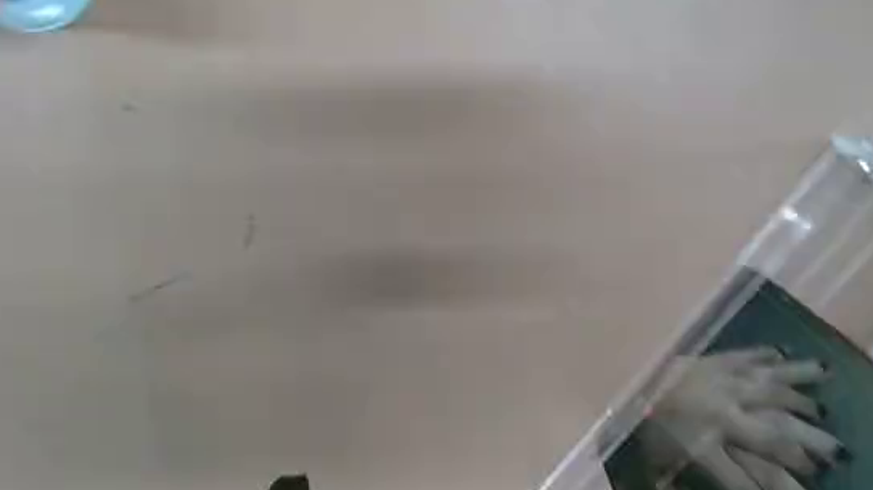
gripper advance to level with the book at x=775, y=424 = 15.7 cm
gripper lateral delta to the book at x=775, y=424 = Right: 14.7 cm
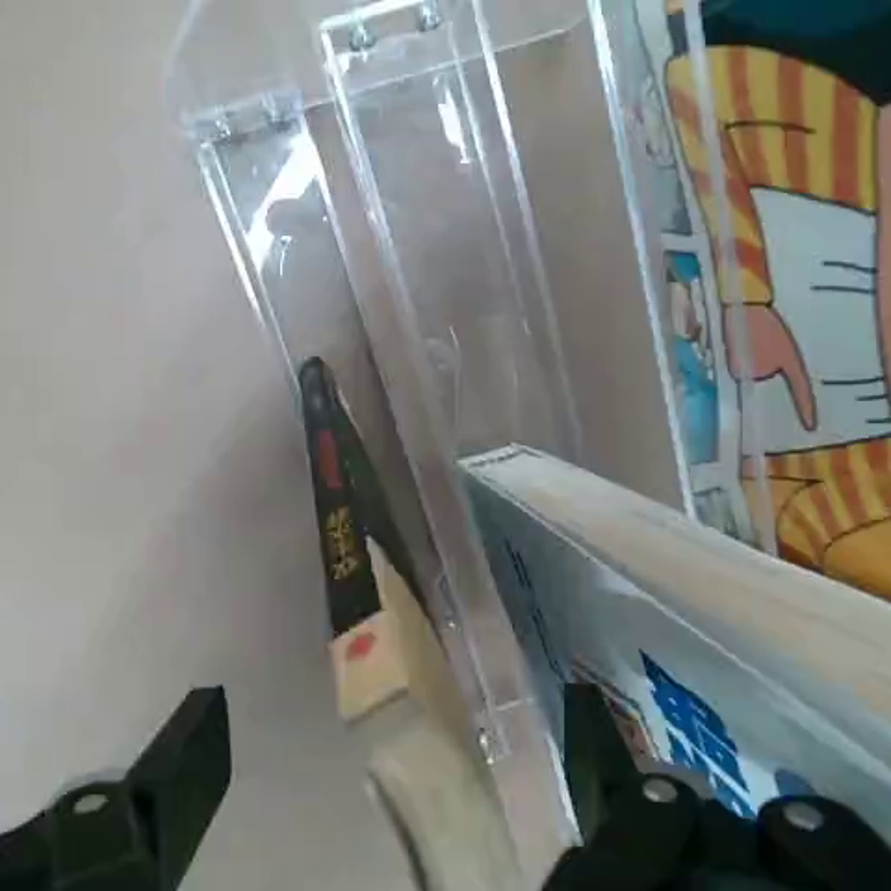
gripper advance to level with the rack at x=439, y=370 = 17.7 cm
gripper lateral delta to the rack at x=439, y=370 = Right: 0.7 cm
